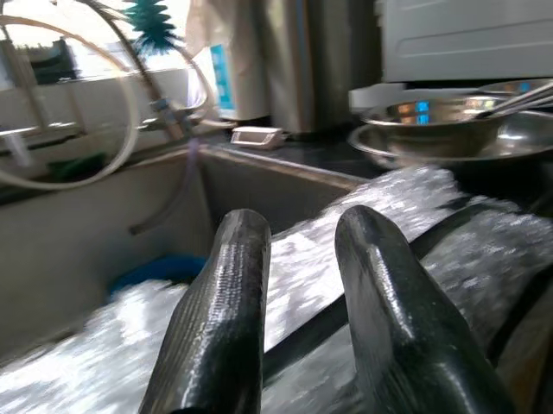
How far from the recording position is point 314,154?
41.5cm

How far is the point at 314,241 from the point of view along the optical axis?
181 mm

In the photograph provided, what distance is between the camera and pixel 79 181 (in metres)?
0.479

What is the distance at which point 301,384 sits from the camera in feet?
0.386

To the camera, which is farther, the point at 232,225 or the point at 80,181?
the point at 80,181

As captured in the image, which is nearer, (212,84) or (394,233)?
(394,233)

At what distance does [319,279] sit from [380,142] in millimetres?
223

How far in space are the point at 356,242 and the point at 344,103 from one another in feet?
1.473

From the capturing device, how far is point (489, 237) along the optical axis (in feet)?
0.616

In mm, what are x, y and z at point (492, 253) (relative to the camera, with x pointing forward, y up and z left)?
(182, -25, -114)

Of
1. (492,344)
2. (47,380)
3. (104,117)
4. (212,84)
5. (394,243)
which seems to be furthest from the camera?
(212,84)

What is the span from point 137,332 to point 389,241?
10.4 centimetres

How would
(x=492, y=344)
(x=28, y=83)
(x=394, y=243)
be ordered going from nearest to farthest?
(x=394, y=243) → (x=492, y=344) → (x=28, y=83)

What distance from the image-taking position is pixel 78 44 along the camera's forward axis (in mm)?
491

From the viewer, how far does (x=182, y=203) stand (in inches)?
23.15

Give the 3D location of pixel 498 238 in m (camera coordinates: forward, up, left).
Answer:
(0.188, -0.018, -0.121)

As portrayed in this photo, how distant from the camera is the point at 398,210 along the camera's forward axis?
0.202m

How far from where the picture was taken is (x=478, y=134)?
29.5cm

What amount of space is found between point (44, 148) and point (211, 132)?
0.244m

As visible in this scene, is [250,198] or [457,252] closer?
[457,252]

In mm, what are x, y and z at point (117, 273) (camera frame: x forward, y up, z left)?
(543, -108, 258)

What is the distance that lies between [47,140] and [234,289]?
514 millimetres

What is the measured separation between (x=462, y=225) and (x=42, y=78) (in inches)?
21.99
